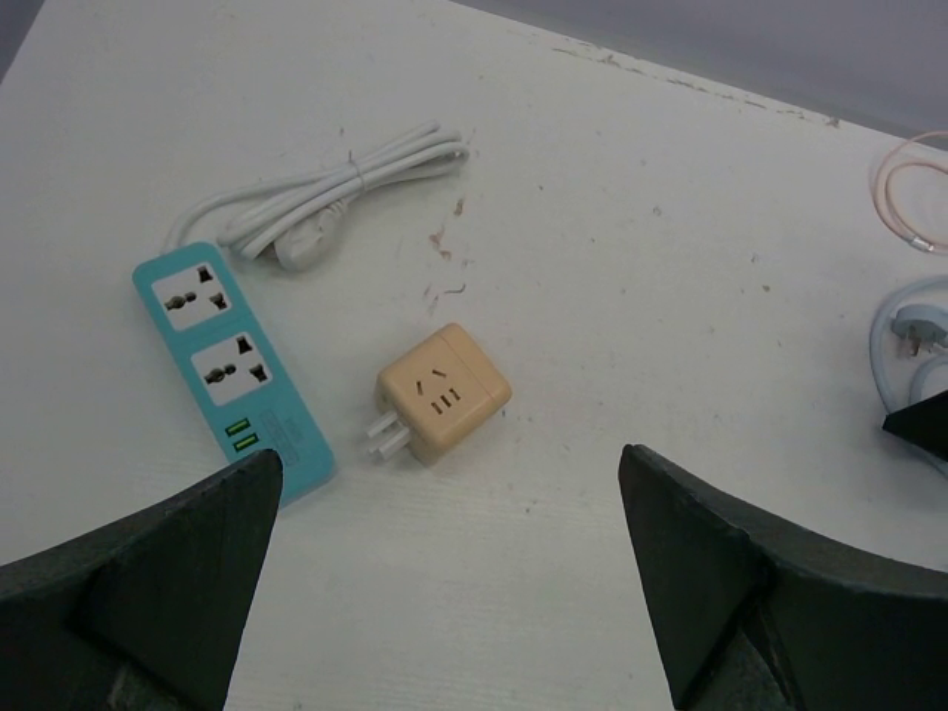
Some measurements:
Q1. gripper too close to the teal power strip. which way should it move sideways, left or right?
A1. right

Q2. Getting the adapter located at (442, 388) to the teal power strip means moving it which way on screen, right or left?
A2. left

